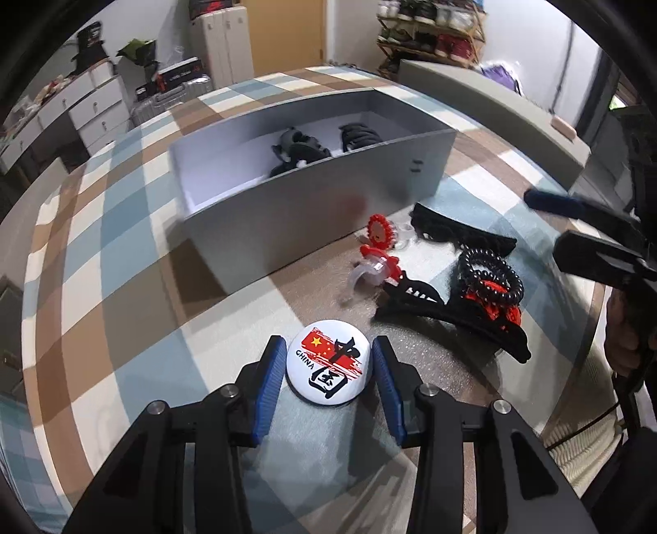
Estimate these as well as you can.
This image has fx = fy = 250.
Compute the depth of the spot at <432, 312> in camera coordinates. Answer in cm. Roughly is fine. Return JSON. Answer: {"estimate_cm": 12}
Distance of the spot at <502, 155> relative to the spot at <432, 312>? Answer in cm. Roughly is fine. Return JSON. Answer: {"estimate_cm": 29}
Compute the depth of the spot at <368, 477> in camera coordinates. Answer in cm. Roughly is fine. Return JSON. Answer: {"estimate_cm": 9}
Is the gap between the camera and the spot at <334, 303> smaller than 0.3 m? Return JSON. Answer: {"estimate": true}
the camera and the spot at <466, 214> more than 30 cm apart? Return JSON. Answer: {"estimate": false}
